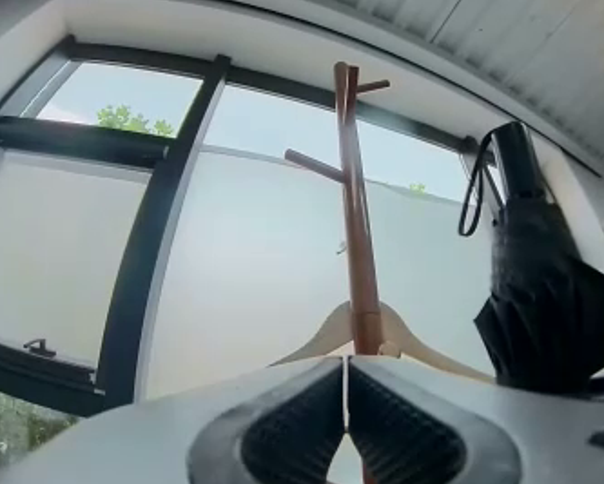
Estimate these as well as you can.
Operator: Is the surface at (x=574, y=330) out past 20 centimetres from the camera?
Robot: No.
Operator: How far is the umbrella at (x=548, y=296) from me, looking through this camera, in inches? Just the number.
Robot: 4.7
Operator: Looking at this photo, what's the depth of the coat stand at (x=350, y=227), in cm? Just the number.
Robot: 34.1
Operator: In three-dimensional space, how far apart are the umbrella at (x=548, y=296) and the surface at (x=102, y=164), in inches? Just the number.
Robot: 51.4
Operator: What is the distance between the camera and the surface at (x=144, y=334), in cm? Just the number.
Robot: 71.4
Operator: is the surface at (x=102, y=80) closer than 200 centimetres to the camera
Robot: Yes.
